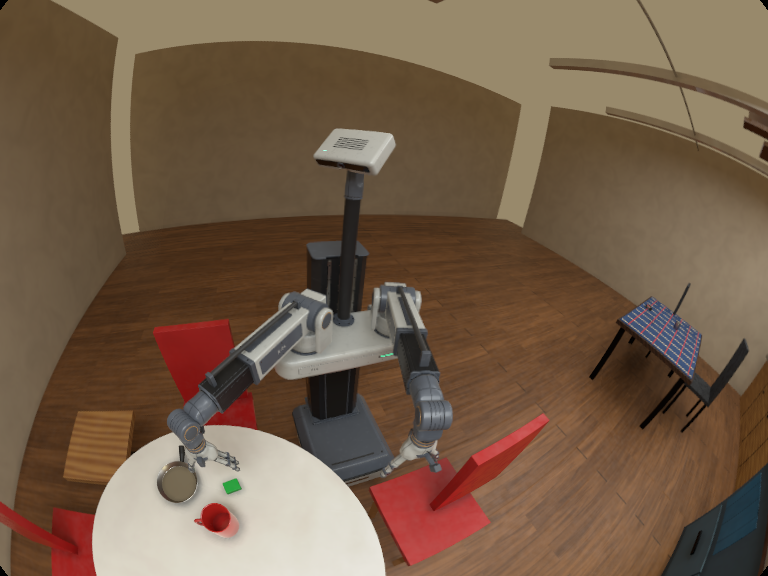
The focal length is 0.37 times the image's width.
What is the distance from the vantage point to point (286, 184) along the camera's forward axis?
5.070 m

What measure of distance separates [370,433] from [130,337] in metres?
2.477

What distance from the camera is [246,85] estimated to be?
3.743m

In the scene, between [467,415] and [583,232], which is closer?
[467,415]

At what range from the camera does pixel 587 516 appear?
1.142 metres

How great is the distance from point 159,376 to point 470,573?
8.435 feet

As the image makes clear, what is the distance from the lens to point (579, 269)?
17.351 ft

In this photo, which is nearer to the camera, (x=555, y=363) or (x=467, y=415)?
(x=467, y=415)

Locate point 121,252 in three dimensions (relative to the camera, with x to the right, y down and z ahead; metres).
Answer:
(-4.144, -0.560, 3.136)

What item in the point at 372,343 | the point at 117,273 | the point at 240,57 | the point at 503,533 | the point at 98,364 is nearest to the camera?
the point at 372,343

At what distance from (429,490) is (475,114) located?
7270 millimetres

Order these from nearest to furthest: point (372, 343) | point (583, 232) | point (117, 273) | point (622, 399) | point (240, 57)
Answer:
1. point (372, 343)
2. point (622, 399)
3. point (117, 273)
4. point (240, 57)
5. point (583, 232)

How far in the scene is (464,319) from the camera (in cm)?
309.2

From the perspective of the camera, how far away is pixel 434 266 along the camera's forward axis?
421.0 cm

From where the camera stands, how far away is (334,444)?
4.572ft

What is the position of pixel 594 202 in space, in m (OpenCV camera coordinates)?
(4.556, -1.851, 4.821)

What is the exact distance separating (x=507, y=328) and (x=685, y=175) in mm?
4774

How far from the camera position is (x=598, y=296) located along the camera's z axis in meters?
4.218

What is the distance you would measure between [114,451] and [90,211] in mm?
3308

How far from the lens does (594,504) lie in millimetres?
1210

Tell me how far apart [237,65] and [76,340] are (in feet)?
15.826

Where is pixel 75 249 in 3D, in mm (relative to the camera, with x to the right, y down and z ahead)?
(-3554, -444, 1876)

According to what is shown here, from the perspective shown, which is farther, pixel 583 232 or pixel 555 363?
pixel 583 232
